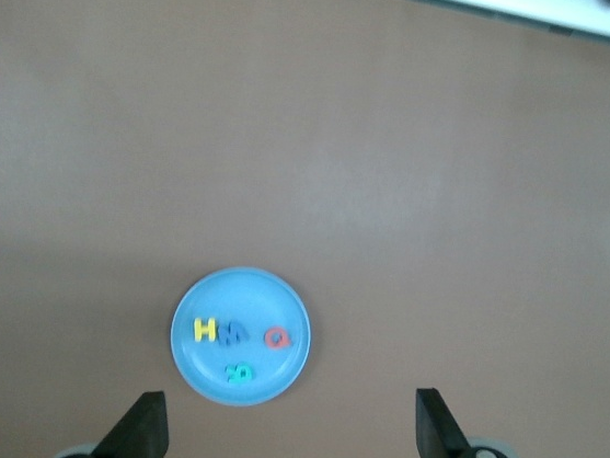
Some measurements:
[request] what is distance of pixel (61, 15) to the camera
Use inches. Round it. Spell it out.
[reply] twenty-four inches
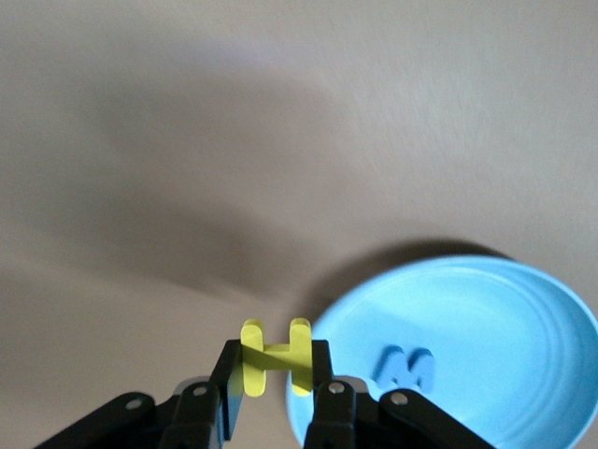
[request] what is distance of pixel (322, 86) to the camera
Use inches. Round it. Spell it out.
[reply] seven inches
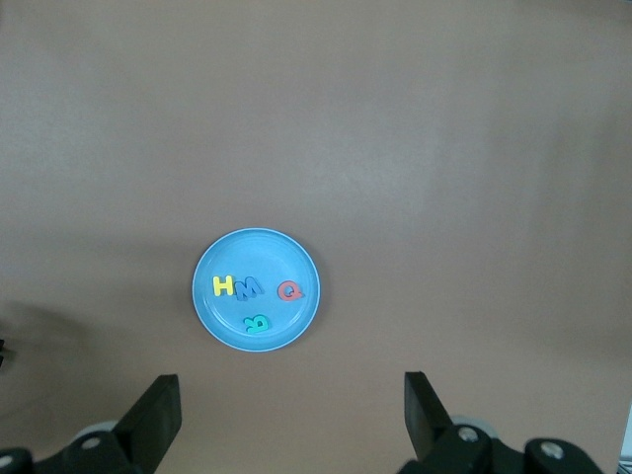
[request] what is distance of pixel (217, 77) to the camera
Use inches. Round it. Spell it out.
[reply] twenty-three inches
